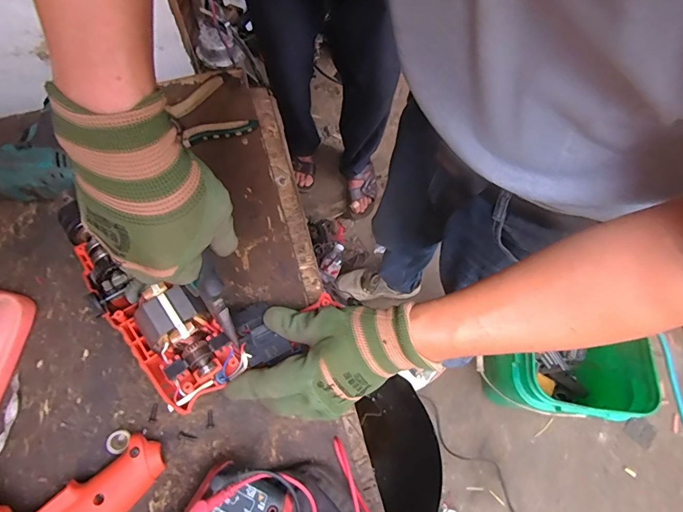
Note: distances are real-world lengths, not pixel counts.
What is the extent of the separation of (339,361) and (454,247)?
1.070 feet

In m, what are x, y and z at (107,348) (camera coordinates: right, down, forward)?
(-0.235, 0.093, 0.395)

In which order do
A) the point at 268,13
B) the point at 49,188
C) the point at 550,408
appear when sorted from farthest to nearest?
the point at 550,408, the point at 268,13, the point at 49,188

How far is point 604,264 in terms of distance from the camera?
27.5 cm

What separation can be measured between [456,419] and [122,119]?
118.8 cm

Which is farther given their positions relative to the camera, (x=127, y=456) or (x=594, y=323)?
(x=127, y=456)

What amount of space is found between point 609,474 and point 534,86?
1.282m

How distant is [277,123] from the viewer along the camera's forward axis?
1.756 ft

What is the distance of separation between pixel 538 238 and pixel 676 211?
0.189m

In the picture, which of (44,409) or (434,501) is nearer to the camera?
(44,409)

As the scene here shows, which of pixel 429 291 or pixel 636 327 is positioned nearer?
pixel 636 327

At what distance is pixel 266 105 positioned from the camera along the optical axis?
1.773 feet

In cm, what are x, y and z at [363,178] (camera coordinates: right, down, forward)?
(7.5, -26.7, 135.8)

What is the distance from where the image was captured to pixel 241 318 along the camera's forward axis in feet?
1.243

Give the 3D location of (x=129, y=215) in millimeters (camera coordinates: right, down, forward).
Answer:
(-129, -25, 240)

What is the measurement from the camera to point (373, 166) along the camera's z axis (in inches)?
53.45

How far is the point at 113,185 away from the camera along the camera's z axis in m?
0.233

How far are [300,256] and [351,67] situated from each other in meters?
0.712

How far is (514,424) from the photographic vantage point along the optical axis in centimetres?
116.9

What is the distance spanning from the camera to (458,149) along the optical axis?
1.318 ft

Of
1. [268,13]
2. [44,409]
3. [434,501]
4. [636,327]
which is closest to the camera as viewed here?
[636,327]

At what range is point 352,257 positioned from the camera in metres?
1.359

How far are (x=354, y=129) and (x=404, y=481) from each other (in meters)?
0.890
